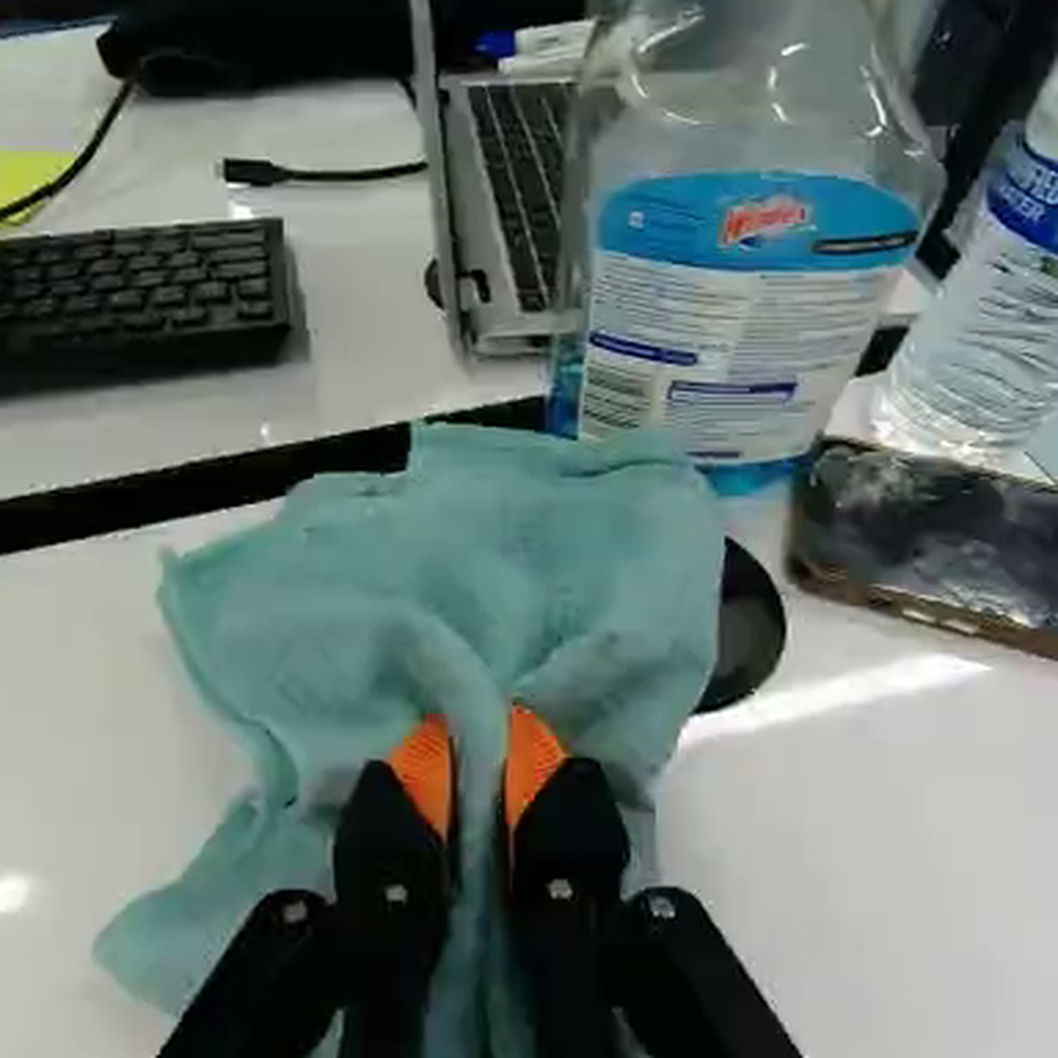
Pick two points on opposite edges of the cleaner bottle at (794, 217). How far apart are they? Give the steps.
Real size ≈ 10.4 cm
Endpoints: (566, 206), (921, 224)
Size in pixels = √((921 − 566)² + (224 − 206)²) = 355 px
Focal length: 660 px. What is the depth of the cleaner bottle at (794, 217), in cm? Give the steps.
Depth = focal length × real size ÷ size in pixels = 660 × 10.4 ÷ 355 = 19.3 cm
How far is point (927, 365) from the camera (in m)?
0.259
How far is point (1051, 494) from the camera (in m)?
0.262
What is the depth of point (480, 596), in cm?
17.0
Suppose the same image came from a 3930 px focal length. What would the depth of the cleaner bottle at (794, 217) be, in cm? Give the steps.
Depth = focal length × real size ÷ size in pixels = 3930 × 10.4 ÷ 355 = 115.1 cm
